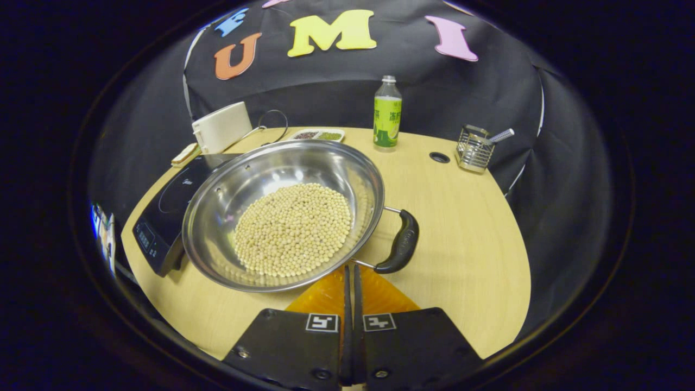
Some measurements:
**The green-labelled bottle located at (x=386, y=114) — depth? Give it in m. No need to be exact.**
0.33 m.

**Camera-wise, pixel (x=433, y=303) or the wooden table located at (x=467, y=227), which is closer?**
Pixel (x=433, y=303).

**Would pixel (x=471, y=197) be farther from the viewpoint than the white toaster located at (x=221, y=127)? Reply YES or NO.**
NO.

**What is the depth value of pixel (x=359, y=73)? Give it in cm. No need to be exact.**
48 cm.

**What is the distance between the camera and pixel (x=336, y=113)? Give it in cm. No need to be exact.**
61 cm.

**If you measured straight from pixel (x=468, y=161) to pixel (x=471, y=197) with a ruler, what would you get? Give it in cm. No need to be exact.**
12 cm.

